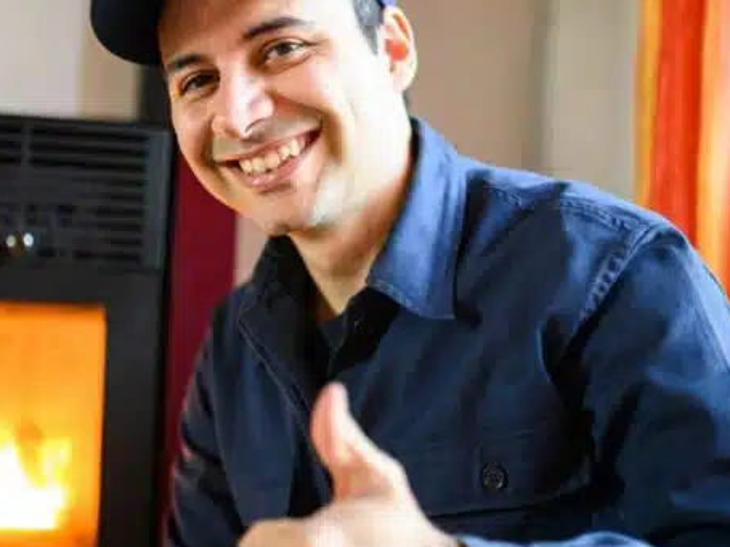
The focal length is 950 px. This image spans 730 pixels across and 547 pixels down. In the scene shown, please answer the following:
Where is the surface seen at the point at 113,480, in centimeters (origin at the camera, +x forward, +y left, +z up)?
(126, 34, -28)

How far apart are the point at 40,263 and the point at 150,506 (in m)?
0.36

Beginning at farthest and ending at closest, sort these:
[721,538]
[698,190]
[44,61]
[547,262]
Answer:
[44,61] → [698,190] → [547,262] → [721,538]

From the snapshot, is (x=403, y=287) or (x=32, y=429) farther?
(x=32, y=429)

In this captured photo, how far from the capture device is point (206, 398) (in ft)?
3.38

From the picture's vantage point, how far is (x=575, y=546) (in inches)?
22.7

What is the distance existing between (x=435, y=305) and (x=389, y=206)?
0.13 m

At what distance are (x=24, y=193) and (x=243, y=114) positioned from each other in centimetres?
55

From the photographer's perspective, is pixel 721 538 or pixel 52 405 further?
pixel 52 405

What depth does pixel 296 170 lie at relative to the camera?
2.66 ft

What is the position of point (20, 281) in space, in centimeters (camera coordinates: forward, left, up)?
(122, 45, -1)

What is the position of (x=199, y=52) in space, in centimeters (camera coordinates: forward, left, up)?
(82, 14, 19)

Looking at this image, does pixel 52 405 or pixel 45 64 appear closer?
pixel 52 405

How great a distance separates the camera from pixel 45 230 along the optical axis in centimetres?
123

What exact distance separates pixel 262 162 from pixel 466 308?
22 centimetres

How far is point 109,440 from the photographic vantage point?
126 cm

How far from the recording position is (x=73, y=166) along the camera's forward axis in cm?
124

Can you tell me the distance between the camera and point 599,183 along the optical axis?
5.49ft

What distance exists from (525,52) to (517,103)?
9 centimetres

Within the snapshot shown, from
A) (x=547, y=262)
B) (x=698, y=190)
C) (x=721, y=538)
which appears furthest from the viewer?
(x=698, y=190)

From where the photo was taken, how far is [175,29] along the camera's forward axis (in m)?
0.85

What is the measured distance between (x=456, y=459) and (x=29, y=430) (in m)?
0.74

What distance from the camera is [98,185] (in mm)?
1250
